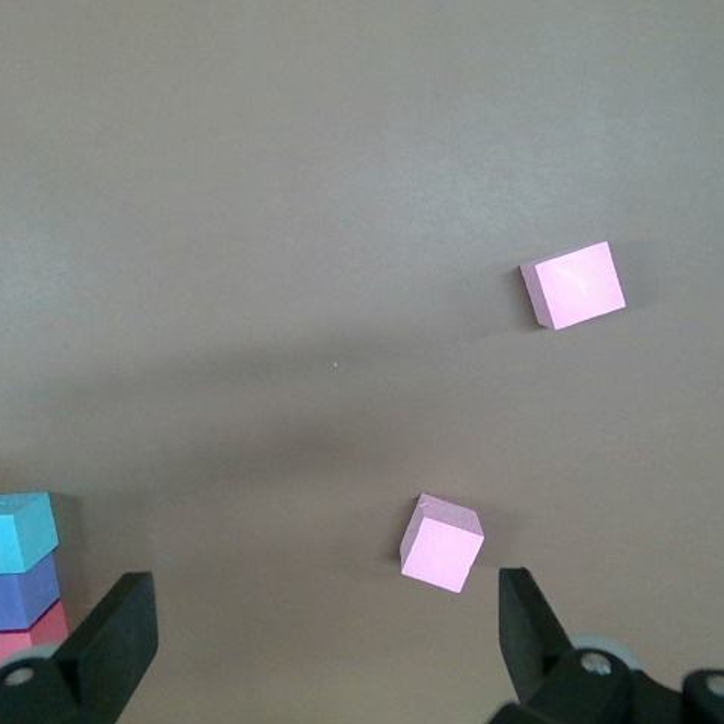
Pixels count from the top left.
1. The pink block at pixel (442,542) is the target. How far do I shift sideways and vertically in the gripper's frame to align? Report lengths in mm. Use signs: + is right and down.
[84, 146]
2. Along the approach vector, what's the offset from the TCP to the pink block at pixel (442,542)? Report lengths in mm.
357
